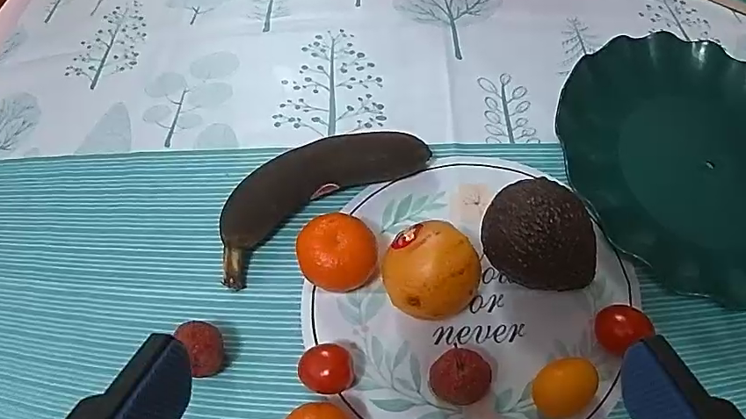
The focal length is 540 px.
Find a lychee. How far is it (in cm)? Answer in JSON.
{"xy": [461, 376], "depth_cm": 25.9}
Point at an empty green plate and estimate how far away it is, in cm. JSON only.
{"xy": [704, 164], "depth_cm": 35.1}
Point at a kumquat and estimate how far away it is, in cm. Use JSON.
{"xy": [566, 389], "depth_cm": 25.1}
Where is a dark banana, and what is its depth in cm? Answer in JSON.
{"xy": [315, 173], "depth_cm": 32.9}
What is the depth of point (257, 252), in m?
0.329
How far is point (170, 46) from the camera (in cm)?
44.4
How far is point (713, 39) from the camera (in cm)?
44.1
